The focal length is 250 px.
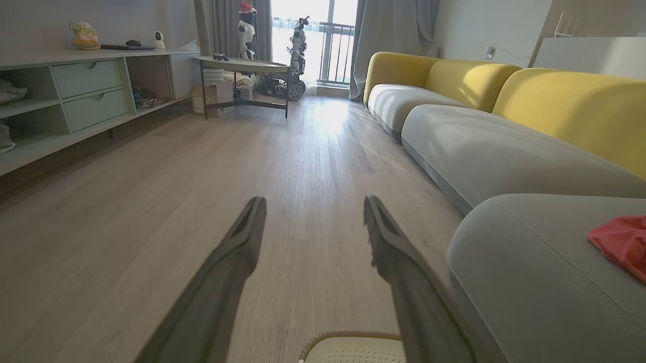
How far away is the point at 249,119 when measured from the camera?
87.32 inches

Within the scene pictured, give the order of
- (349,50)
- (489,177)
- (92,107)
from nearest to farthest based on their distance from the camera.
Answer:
(489,177), (92,107), (349,50)

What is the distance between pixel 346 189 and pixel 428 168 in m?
0.481

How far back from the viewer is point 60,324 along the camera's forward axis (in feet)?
1.754

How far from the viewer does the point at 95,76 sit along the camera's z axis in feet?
3.902

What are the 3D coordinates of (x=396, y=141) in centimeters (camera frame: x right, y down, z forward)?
(60.5, -27.0, 200.9)

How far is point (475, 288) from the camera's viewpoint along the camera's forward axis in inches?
21.99

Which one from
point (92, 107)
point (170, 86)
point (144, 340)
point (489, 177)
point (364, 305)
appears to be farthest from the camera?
point (170, 86)

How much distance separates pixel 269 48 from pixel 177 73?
1884 mm

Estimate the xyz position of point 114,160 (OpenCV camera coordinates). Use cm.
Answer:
(-111.3, -7.9, 130.1)

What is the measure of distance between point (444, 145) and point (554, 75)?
31.31 inches

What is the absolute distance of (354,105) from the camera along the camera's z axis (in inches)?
129.76

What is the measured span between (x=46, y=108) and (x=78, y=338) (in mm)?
1080

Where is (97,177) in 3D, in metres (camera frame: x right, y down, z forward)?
(-1.053, 0.014, 1.129)

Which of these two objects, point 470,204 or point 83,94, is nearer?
point 470,204

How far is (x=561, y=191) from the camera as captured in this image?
0.744 m

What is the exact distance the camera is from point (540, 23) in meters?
1.717

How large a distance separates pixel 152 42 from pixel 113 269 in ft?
6.995

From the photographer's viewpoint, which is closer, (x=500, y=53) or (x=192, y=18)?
(x=500, y=53)

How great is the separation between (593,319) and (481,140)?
0.803m

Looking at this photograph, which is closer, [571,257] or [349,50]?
[571,257]

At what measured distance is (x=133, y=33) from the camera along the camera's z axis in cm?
183.3

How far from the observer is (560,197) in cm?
57.2
